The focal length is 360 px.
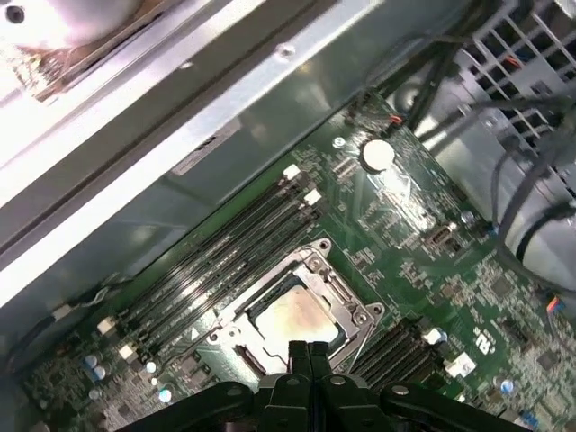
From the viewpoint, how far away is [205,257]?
0.233 meters

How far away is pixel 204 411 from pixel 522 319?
234mm

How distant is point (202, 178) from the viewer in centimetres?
16.0

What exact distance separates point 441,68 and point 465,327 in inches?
7.08

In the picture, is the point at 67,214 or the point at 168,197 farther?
the point at 168,197

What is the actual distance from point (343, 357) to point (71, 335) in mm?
178

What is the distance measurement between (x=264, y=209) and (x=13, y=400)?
0.566 feet

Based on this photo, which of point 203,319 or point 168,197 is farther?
point 203,319

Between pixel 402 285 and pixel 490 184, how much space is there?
100 millimetres

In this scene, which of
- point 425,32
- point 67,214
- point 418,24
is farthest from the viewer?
point 425,32

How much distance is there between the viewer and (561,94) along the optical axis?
0.204m

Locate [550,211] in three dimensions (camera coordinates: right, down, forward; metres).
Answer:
(0.190, -0.006, 0.254)

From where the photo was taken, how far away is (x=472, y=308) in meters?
0.239

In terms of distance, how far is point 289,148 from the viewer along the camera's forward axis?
0.767 feet

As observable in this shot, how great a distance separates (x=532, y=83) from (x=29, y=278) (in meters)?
0.267

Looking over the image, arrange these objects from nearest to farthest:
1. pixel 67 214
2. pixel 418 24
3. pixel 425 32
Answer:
pixel 67 214, pixel 418 24, pixel 425 32

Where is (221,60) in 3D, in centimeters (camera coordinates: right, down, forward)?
(-1.6, -4.0, 8.9)

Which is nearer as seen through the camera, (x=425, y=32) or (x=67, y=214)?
(x=67, y=214)

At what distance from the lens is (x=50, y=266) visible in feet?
0.288

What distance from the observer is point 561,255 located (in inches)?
10.08

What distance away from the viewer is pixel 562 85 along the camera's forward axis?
0.658 feet

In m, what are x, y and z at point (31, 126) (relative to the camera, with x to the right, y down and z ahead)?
(-0.186, -0.068, 0.258)

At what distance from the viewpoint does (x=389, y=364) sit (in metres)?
0.233
